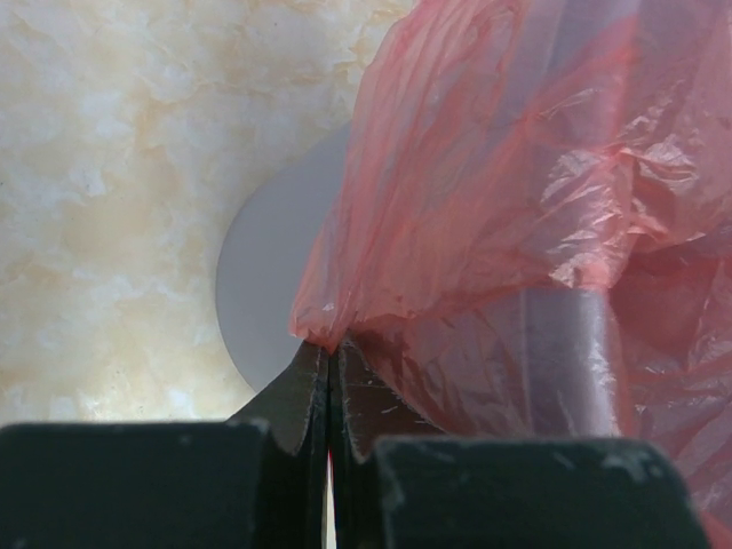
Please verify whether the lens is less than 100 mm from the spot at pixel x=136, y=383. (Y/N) N
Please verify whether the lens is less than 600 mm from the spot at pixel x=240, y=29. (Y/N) Y
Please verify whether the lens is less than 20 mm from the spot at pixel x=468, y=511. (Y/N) N
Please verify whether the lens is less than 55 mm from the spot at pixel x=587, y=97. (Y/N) N
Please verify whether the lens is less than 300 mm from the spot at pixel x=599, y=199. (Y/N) Y
